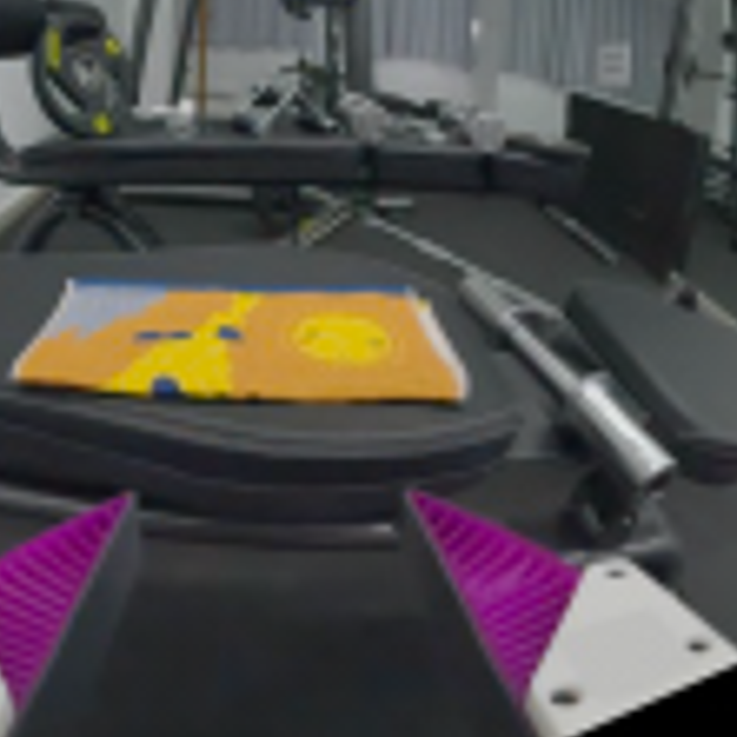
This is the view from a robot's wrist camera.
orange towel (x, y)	(x=235, y=355)
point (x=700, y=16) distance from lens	3.879 m
